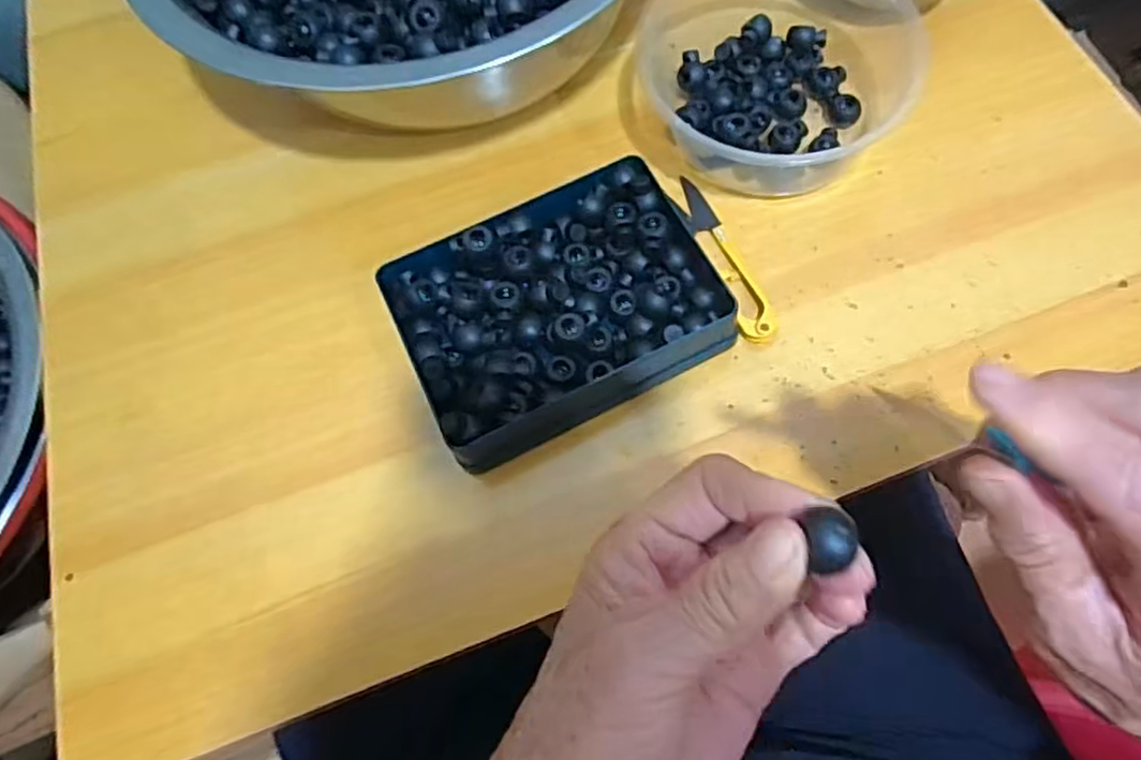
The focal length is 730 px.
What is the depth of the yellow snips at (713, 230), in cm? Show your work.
Opposite edges: (682, 176), (762, 344)
True size ≈ 9.6 cm
Size in the image = √((762 − 682)² + (344 − 176)²) = 186 px
Distance from the camera = focal length × true size ÷ size in the image = 730 × 9.6 ÷ 186 = 37.7 cm
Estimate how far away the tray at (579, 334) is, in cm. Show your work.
Opposite edges: (417, 378), (696, 239)
True size ≈ 15.1 cm
Size in the image = √((696 − 417)² + (378 − 239)²) = 312 px
Distance from the camera = focal length × true size ÷ size in the image = 730 × 15.1 ÷ 312 = 35.3 cm
